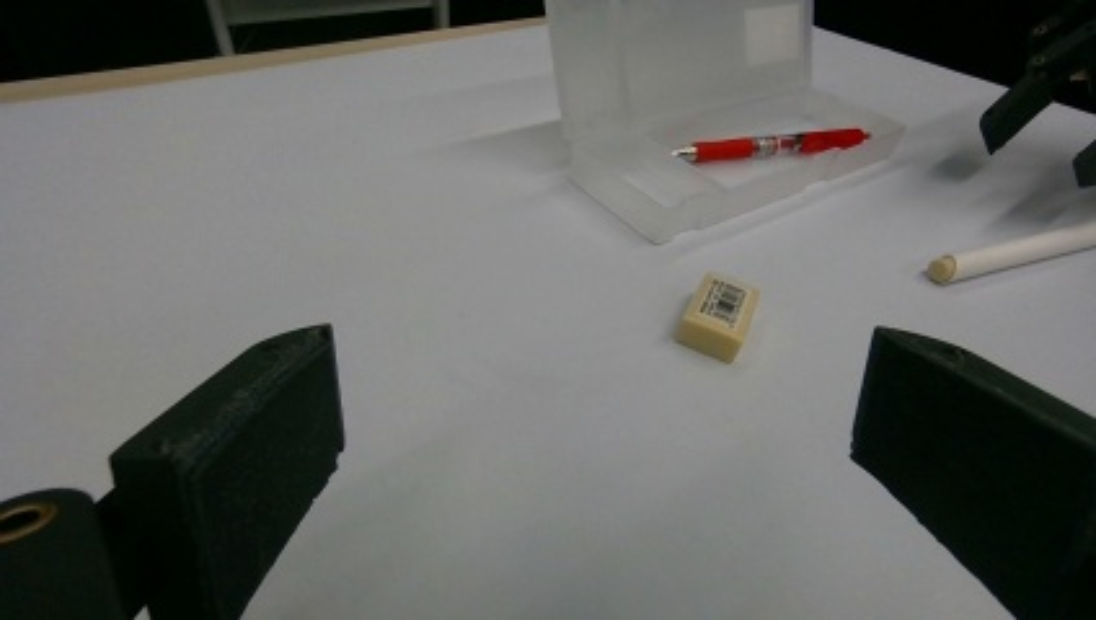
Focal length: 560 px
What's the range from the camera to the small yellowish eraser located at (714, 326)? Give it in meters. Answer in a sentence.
The camera is 0.203 metres from the small yellowish eraser located at (714, 326).
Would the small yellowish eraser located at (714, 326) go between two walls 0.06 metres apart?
Yes
